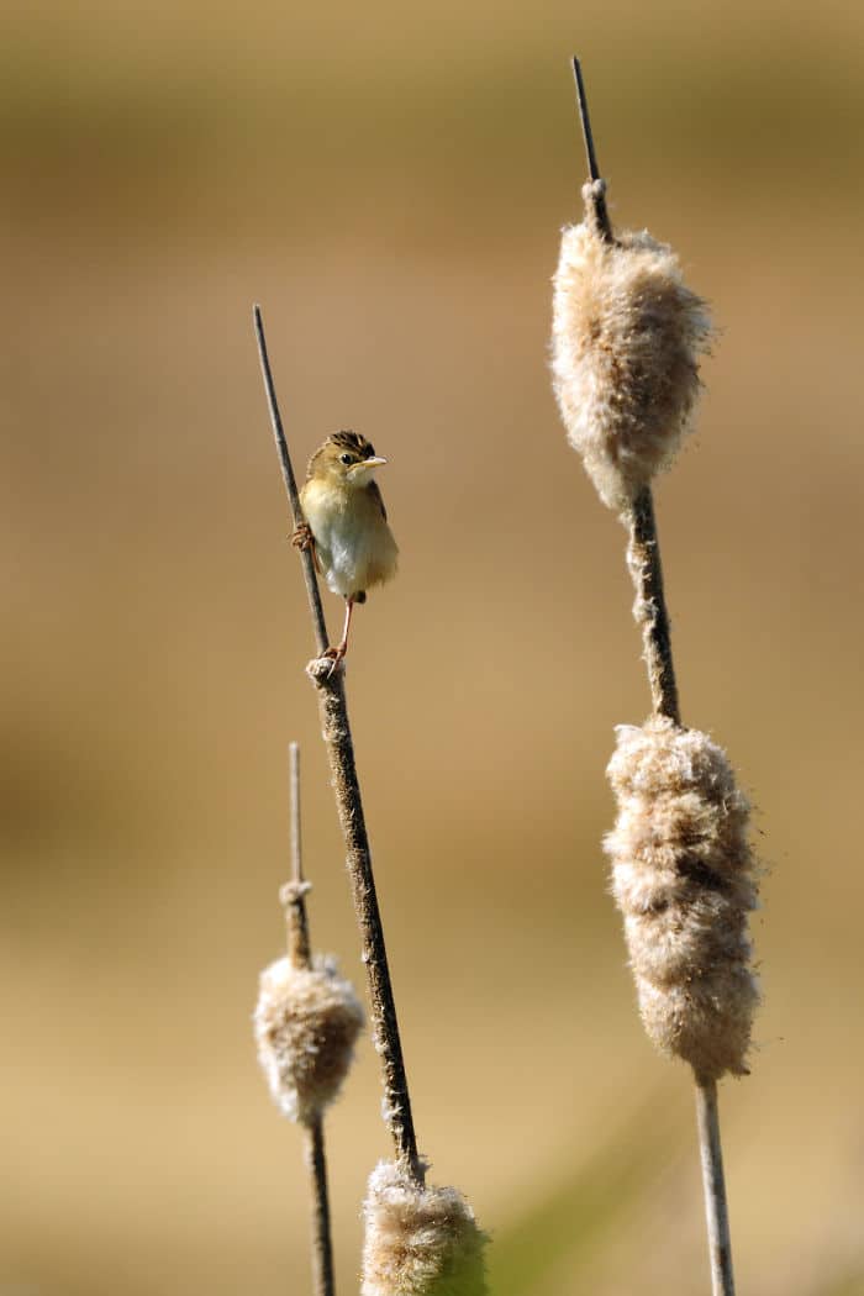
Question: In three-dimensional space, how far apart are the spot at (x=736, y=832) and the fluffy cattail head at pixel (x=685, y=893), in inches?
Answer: About 1.2 inches

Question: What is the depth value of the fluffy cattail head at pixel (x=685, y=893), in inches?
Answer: About 34.0 inches

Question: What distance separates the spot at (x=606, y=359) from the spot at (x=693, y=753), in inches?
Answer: About 6.5 inches

